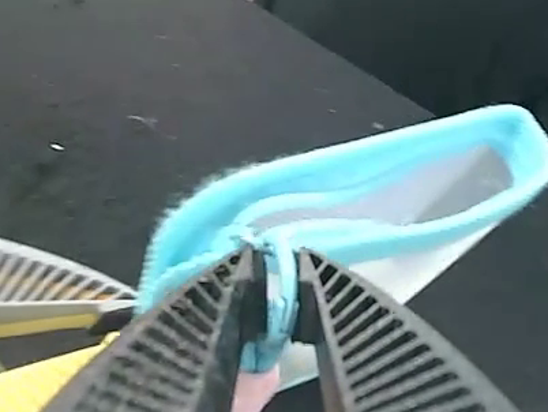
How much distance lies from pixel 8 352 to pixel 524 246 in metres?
0.319

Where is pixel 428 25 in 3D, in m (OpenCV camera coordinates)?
(0.176, -0.206, 0.677)

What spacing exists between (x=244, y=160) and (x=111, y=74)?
0.438 feet

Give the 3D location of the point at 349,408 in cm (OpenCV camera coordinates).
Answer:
(1.1, 2.8, 8.8)

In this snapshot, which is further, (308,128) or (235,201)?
(308,128)

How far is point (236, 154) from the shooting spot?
442 millimetres

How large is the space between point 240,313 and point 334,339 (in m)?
0.025

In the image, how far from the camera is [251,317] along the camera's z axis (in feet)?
0.417

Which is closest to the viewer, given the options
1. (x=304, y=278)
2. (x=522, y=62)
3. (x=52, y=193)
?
(x=304, y=278)

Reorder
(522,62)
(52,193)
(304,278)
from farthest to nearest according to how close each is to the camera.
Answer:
(522,62) → (52,193) → (304,278)

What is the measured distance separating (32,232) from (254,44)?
0.247 meters

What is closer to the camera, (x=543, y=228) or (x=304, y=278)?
(x=304, y=278)

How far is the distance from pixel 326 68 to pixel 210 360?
44.5 centimetres

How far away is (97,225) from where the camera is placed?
1.287 feet

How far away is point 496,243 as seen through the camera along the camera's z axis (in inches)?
16.26

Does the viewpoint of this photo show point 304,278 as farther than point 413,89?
No

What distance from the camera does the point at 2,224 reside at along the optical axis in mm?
385

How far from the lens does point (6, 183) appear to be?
40.6cm

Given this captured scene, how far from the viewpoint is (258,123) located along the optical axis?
1.526 ft

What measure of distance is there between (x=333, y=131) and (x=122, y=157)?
155mm

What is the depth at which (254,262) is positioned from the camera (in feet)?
0.432

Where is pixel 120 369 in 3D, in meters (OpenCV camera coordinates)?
(-0.023, 0.024, 0.097)

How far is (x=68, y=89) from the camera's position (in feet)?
1.536
